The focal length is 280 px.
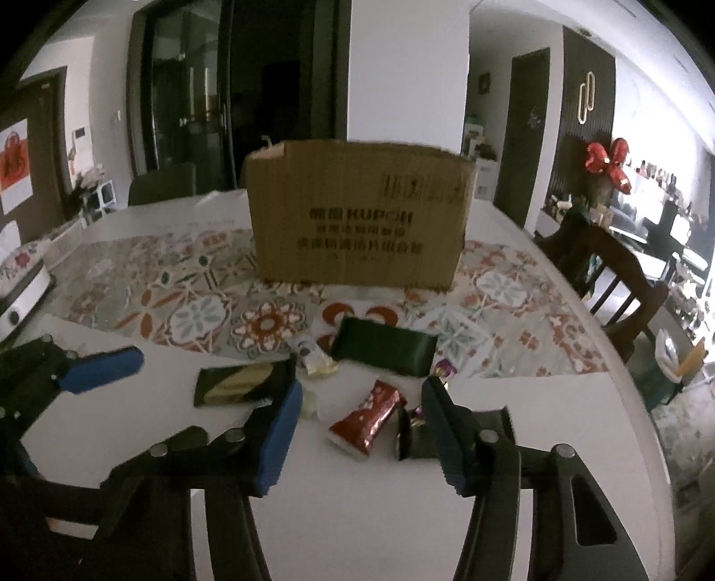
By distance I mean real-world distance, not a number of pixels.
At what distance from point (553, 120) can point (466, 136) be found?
1.764m

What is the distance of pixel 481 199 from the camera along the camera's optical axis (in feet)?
10.406

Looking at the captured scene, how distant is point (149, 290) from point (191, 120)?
1688mm

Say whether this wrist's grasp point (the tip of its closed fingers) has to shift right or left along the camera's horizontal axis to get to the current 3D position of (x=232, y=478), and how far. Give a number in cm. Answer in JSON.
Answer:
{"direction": "left", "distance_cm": 3.6}

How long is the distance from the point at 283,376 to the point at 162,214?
69.9cm

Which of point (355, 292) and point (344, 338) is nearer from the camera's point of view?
point (344, 338)

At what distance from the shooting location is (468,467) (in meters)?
0.064

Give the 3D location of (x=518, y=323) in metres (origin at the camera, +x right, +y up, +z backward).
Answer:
(0.177, -0.018, -0.276)

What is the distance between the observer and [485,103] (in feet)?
9.461

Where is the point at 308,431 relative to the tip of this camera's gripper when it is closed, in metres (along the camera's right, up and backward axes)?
(-0.039, -0.051, -0.051)

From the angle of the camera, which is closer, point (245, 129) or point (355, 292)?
point (355, 292)

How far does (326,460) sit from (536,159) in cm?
303.5

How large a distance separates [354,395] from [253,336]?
11.7 cm

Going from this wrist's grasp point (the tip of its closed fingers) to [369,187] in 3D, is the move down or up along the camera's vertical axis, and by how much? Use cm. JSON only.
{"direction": "up", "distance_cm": 14.9}

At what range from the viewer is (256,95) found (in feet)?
3.879

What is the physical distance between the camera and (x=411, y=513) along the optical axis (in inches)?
5.27

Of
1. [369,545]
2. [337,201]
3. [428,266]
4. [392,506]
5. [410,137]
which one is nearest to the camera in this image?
[369,545]

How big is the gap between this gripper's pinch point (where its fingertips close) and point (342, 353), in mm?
104

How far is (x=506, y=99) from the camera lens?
234.7 centimetres

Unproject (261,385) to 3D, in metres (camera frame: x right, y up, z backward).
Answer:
(-0.075, -0.059, -0.192)

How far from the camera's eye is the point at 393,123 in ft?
3.815

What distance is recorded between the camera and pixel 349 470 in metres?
0.158

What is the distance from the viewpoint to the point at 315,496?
0.142m

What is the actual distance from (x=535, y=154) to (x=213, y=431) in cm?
311.6

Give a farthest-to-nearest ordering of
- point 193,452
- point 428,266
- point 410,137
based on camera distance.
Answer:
point 410,137
point 428,266
point 193,452

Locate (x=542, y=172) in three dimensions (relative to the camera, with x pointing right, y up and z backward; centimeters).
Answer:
(169.8, 126.6, -194.9)
